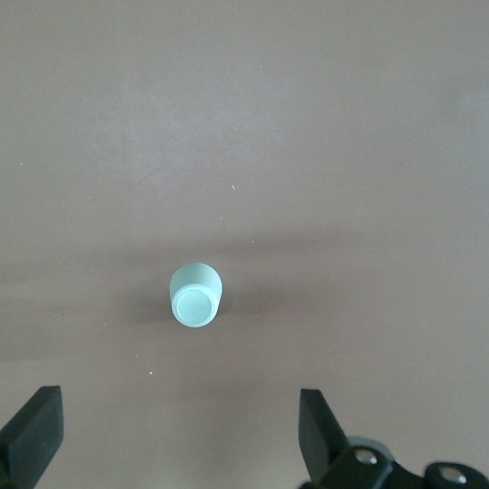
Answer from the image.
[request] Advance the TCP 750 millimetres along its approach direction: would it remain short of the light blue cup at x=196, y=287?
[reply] Nope
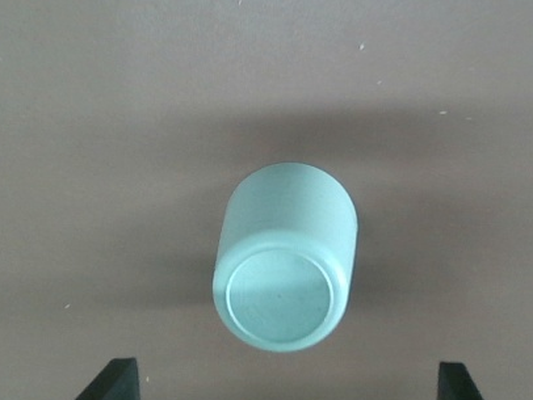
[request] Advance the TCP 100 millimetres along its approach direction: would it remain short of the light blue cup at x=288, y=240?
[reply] Nope
